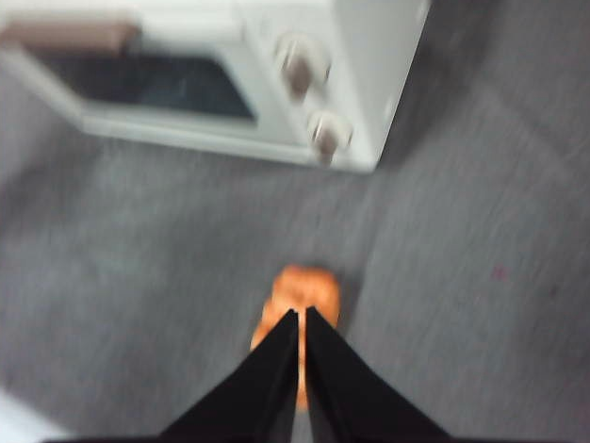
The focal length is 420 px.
### Are the camera and the spot at [551, 152] separated by more than 67 cm? Write 1 for yes and 0 for no.
0

### Tell me if the spot at [303, 232] is farther away than the spot at [422, 305]. Write 1 for yes and 0 for no.
1

### Quick one: depth of the spot at [464, 254], in cm? Reply in plain English.
The spot at [464, 254] sits 34.3 cm from the camera.

